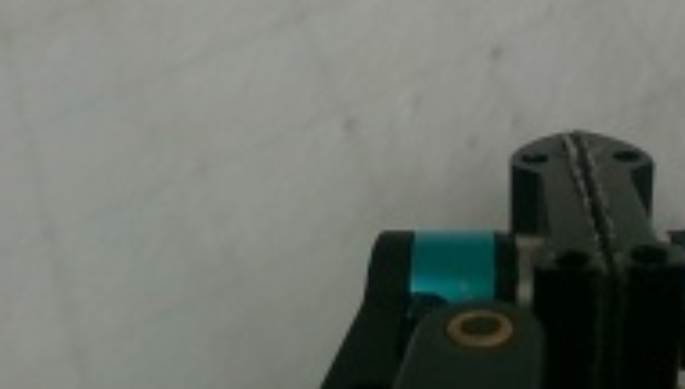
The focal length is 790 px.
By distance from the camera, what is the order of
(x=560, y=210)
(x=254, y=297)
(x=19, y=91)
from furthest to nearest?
(x=19, y=91), (x=254, y=297), (x=560, y=210)

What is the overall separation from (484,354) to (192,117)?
0.080 m

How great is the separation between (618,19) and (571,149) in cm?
4.0

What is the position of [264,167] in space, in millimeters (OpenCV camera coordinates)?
(-11, -4, 122)

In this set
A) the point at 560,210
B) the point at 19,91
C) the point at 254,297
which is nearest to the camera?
the point at 560,210

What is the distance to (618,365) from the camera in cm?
7.0

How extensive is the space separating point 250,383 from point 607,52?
7.0cm

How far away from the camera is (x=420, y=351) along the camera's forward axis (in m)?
0.062

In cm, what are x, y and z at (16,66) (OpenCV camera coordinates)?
(-5.2, -2.1, 14.0)

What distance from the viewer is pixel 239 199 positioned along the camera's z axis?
0.120 meters

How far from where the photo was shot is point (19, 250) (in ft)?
0.415

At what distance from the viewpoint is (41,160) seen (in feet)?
0.433

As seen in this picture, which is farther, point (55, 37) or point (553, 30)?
point (55, 37)

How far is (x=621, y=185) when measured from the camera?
79mm

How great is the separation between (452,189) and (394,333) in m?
0.043

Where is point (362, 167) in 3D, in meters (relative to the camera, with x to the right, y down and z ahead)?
(0.003, -0.004, 0.117)

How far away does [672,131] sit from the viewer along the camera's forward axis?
107 millimetres

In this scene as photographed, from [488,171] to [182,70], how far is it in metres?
0.053

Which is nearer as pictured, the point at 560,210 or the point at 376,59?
the point at 560,210

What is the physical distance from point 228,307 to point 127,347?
1.5cm

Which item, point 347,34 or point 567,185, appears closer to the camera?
point 567,185

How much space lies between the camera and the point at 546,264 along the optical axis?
70 mm

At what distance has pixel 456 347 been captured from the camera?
0.062m
